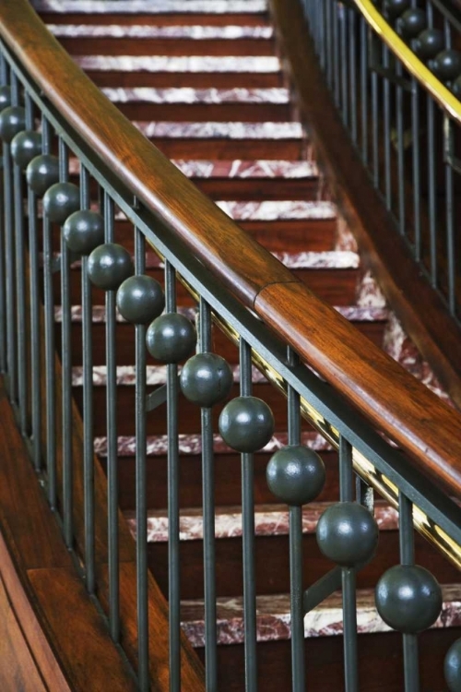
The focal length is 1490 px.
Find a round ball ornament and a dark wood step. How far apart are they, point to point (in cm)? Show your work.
Round ball ornament: pixel (408, 598), depth ~ 188.5 cm
Dark wood step: pixel (218, 339), depth ~ 336.5 cm
Gap in the image plane ~ 42.0 cm
Depth gap = 336.5 - 188.5 = 148.0 cm
Total distance = sqrt(gap in the image plane**2 + depth gap**2) = sqrt(42.0**2 + 148.0**2) = 153.8 cm
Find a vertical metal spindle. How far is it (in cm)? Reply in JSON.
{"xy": [111, 444], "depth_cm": 247.4}
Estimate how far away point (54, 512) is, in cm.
269.6
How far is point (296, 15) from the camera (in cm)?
476.4
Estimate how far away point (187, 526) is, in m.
2.875
